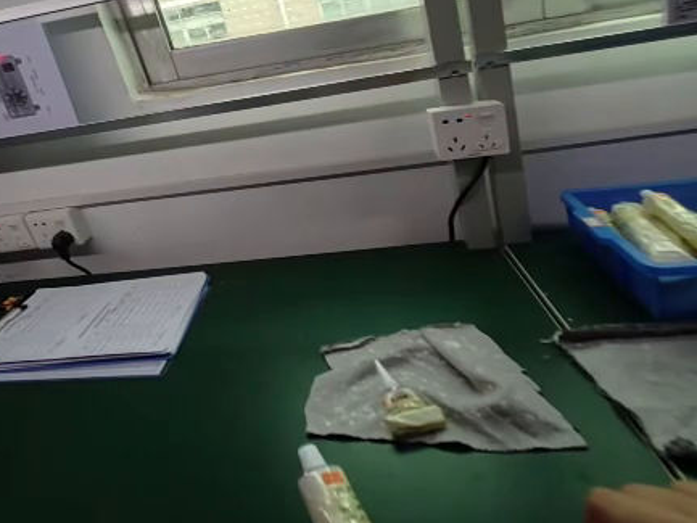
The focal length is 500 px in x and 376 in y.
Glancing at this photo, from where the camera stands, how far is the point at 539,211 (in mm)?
906

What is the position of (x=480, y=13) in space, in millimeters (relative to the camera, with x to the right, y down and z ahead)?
(168, -397, 571)

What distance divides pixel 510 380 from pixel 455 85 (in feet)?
1.421

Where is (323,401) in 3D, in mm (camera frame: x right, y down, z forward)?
(-29, 167, 546)

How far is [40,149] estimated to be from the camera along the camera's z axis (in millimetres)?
709

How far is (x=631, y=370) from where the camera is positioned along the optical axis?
0.551 m

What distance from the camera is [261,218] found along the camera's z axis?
85.5 cm

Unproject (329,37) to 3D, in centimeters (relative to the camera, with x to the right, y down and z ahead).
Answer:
(-2.2, -44.7, 69.5)

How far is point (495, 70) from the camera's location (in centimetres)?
62.0

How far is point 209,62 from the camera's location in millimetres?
712

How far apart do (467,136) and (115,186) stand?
563 millimetres

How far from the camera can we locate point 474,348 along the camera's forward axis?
1.916ft

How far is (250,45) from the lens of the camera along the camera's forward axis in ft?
2.280

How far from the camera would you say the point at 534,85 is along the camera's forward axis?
2.074 feet
